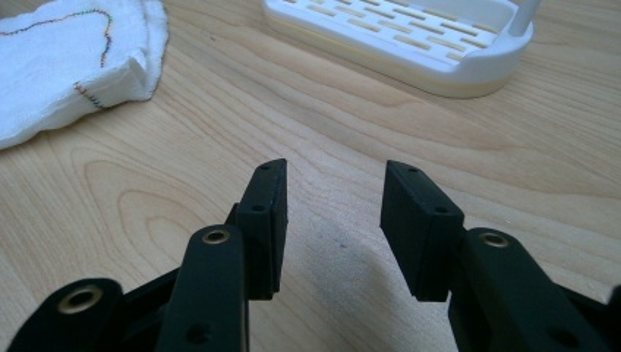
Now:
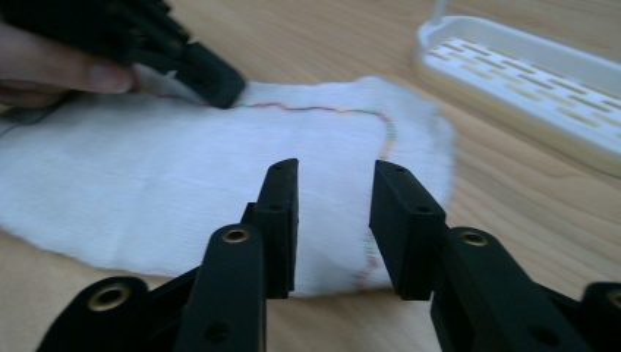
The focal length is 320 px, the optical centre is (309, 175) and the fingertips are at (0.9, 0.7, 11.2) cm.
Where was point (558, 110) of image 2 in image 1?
[396, 38]
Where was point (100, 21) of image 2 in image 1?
out of view
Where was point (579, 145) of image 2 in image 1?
[412, 70]
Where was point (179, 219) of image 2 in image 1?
out of view
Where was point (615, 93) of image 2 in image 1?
[452, 14]
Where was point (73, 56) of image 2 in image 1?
out of view
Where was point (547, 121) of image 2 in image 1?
[382, 50]
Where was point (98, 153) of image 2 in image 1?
out of view
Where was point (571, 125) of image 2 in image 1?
[406, 51]
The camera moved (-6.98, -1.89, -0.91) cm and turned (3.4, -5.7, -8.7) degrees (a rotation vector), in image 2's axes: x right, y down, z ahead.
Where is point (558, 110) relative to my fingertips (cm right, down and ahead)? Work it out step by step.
In image 1: (396, 38)
Lens distortion: small
Without the rotation = (396, 38) rotated by (-3.4, 5.7, 8.7) degrees = (448, 73)
Disparity in x = 448 - 558 = -110 px
Pixels from centre = 448 - 309 = 139 px
Depth = (focal length × move right - pixels from centre × move ahead) / disparity = (320 × (-6.98) - 139 × (-0.91)) / (-110) = (-2233.6 - (-126.49)) / (-110) = -2107.11 / (-110) = 19.2 cm
Right of the camera ≈ 15.2 cm
Down from the camera ≈ -3.9 cm
Offset = (right, down, depth) - fingertips = (15.2, -3.9, 19.2) - (0.9, 0.7, 11.2) = (14.3, -4.6, 8.0) cm
Would closing now pinch that exact spot? no
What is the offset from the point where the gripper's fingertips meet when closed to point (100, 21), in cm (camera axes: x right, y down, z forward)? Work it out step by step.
In image 1: out of view, so can't triangulate
Depth ≈ 15.6 cm
Right of the camera ≈ -10.4 cm
Down from the camera ≈ -7.6 cm
Offset = (right, down, depth) - fingertips = (-10.4, -7.6, 15.6) - (0.9, 0.7, 11.2) = (-11.3, -8.3, 4.4) cm
Would closing now pinch that exact spot? no
